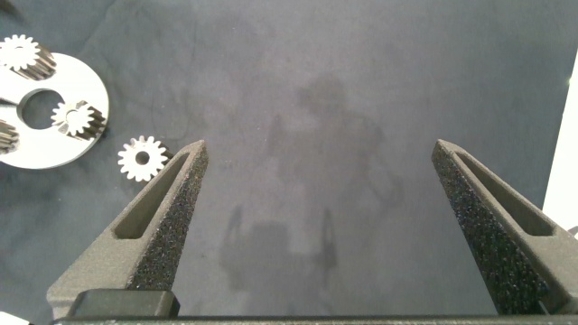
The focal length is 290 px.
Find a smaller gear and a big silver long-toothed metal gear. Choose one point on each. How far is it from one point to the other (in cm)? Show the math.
Smaller gear: at (145, 156), depth ≈ 32.9 cm
Big silver long-toothed metal gear: at (24, 57), depth ≈ 31.8 cm
Difference in the image plane ≈ 16.6 cm
Depth difference = 32.9 − 31.8 = 1.1 cm
Straight-line distance = √(difference in the image plane² + depth difference²) = √(16.6² + 1.1²) = 16.6 cm
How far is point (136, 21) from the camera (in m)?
0.372
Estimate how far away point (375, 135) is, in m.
0.373
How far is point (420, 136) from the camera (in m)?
0.378
